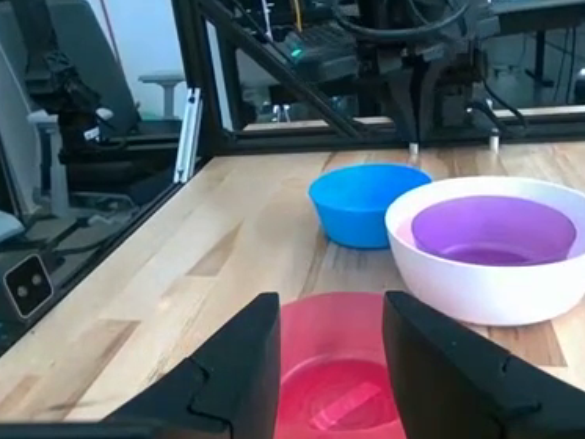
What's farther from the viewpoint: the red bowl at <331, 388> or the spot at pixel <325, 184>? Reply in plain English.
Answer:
Given the red bowl at <331, 388> and the spot at pixel <325, 184>, the farther one from the lens is the spot at pixel <325, 184>.
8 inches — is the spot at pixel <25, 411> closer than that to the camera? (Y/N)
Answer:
N.
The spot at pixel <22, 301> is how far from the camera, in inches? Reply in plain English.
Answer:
The photo places the spot at pixel <22, 301> at a depth of 16.0 inches.
